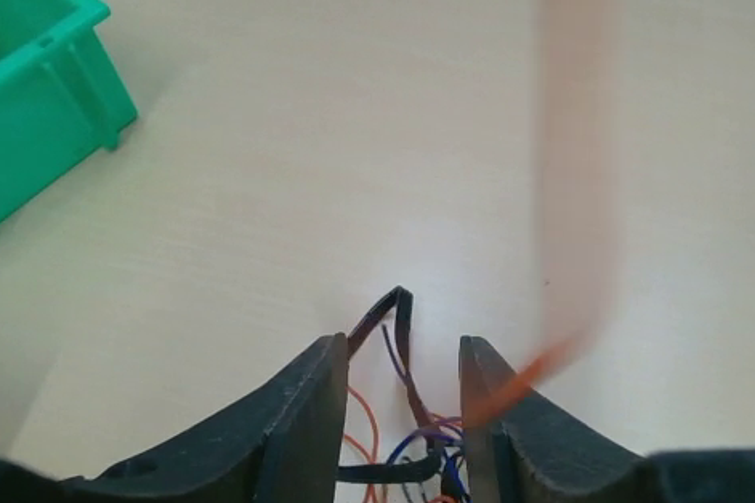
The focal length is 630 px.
The Euclidean distance from the gripper fingertips to the green plastic bin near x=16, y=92 is 25.9 cm.
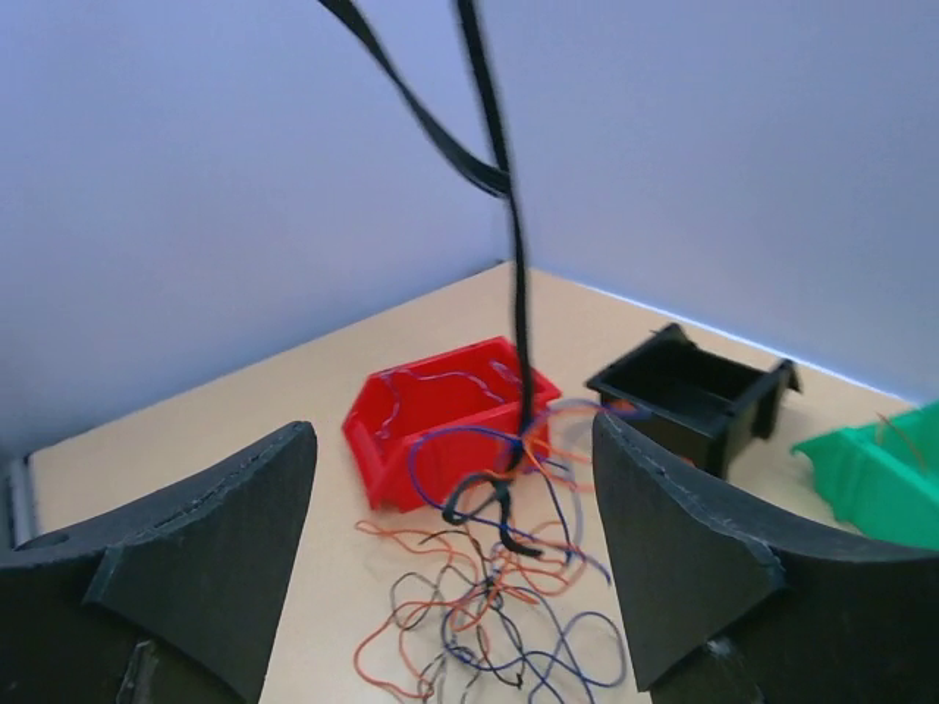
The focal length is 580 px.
The Euclidean distance from the gripper fingertips to the green plastic bin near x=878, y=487 is 38.8 cm.
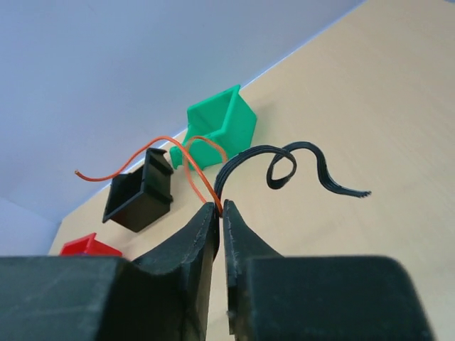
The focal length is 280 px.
The Euclidean distance from the gripper fingertips to the black plastic bin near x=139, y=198 is 40.6 cm.
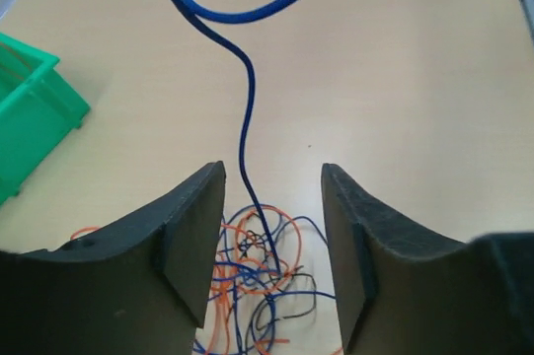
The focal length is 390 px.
The Euclidean distance from the gripper fingertips to the green plastic bin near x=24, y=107 is 32.5 cm.
